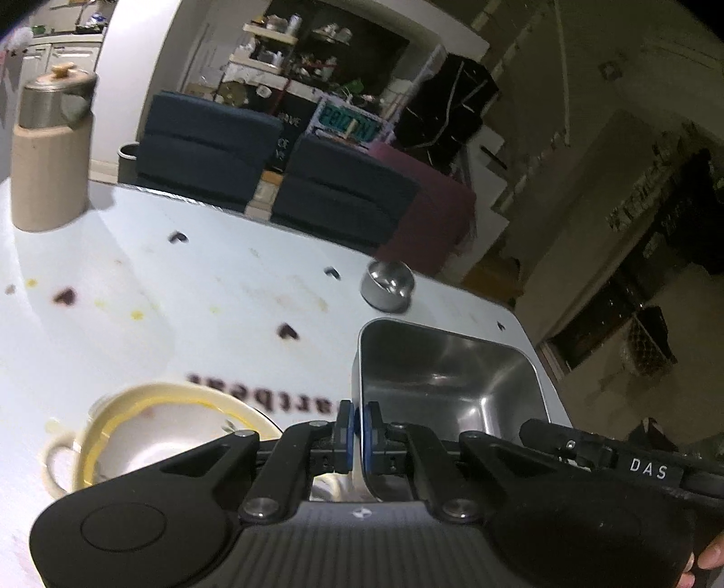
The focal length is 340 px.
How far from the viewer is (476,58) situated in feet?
4.382

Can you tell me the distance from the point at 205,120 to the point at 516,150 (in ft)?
6.393

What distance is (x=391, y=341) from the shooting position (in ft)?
0.617

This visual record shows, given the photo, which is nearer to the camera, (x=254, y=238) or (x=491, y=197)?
(x=254, y=238)

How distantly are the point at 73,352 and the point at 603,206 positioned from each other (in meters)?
3.093

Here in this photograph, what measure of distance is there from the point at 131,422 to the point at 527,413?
0.274 m

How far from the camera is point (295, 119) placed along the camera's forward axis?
1625 mm

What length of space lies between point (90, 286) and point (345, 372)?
33.5 cm

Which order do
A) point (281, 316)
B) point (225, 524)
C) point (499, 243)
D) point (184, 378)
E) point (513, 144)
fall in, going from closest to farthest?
point (225, 524), point (184, 378), point (281, 316), point (513, 144), point (499, 243)

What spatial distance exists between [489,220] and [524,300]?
0.964 meters

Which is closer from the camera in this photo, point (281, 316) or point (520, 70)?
point (281, 316)

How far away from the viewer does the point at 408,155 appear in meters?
1.678

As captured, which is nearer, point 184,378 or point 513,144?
point 184,378

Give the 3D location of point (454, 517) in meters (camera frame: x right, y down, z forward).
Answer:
(0.018, 0.035, 0.055)

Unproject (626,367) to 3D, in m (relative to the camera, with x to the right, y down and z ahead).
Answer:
(1.459, 0.207, 1.422)

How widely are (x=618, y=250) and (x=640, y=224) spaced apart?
0.979 ft

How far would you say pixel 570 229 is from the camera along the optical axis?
2402mm

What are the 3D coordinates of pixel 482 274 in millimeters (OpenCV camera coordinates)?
(1007, -459, 2652)

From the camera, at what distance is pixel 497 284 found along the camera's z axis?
274.9cm

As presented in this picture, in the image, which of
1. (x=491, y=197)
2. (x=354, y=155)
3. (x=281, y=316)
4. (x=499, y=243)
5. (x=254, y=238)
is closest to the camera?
(x=281, y=316)

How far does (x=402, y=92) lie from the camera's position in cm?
158.5

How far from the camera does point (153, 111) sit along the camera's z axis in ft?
1.952

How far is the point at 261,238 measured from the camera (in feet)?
1.690
